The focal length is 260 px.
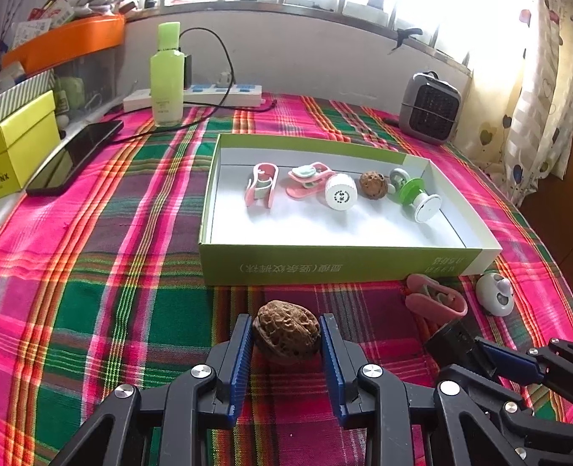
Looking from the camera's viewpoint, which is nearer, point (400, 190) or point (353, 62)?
point (400, 190)

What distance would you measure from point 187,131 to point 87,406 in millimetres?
324

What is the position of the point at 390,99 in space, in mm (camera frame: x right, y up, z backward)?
(281, 370, -607)

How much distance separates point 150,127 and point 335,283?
1.095 ft

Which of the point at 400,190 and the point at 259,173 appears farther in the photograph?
the point at 400,190

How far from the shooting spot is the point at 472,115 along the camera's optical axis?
57.5 centimetres

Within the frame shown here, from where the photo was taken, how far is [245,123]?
1.103 feet

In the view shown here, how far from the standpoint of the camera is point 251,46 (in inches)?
19.35

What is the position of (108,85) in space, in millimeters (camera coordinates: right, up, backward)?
(-405, 353, -425)

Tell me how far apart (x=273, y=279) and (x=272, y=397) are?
68 mm

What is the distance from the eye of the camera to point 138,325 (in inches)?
4.93

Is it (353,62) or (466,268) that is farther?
(353,62)

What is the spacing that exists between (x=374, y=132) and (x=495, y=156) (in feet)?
1.763

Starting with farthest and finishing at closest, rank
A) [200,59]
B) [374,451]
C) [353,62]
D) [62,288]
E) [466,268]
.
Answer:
[353,62] > [200,59] > [466,268] > [62,288] > [374,451]

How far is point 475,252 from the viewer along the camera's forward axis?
163 mm

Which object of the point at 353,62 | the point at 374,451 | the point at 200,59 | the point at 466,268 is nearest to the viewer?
the point at 374,451

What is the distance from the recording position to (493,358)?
10.2 cm

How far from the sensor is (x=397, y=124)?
1.551 ft

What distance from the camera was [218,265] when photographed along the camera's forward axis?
139mm

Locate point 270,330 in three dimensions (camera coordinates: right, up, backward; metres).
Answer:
(-0.007, -0.040, -0.102)

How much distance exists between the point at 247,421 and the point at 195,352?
0.046 meters

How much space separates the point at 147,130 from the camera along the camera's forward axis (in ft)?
1.017

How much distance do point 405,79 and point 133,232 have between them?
72.1 centimetres
